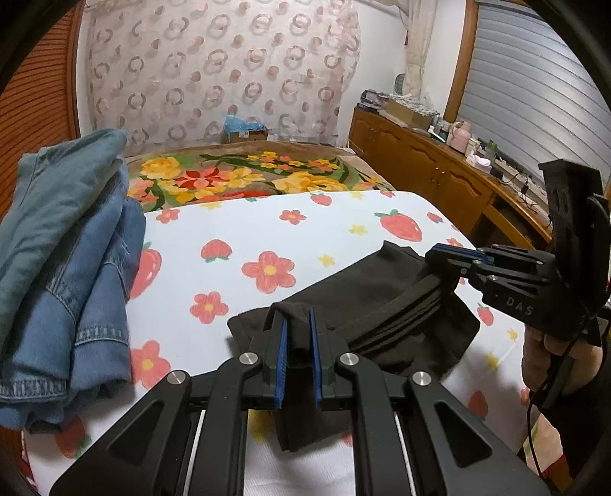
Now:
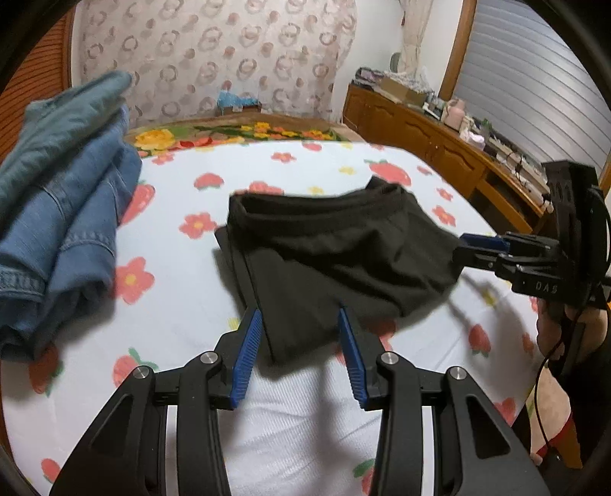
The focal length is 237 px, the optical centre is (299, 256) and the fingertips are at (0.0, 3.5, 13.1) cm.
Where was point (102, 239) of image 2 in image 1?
[114, 333]
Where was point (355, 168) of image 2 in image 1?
[366, 225]
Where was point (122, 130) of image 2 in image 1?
[121, 197]
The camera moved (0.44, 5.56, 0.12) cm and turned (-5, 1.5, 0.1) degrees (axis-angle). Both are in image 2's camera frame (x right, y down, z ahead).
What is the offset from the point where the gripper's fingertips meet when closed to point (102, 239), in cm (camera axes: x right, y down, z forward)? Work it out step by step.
Match in image 1: (114, 333)
Lens distortion: too large to triangulate
Depth ≈ 12.0 cm
Right of the camera ≈ -13.6 cm
Down from the camera ≈ -1.2 cm
Offset = (right, down, depth) - fingertips = (-13.6, -1.2, 12.0) - (0.0, 3.5, 13.1) = (-13.6, -4.7, -1.1) cm
Between the fingers? no
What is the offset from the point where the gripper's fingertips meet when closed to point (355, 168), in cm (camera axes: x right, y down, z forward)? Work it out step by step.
Match in image 1: (366, 225)
Lens distortion: too large to triangulate
Depth ≈ 32.3 cm
Right of the camera ≈ 8.2 cm
Down from the camera ≈ -12.9 cm
Offset = (right, down, depth) - fingertips = (8.2, -12.9, 32.3) - (0.0, 3.5, 13.1) = (8.2, -16.4, 19.2) cm
Between the fingers? no
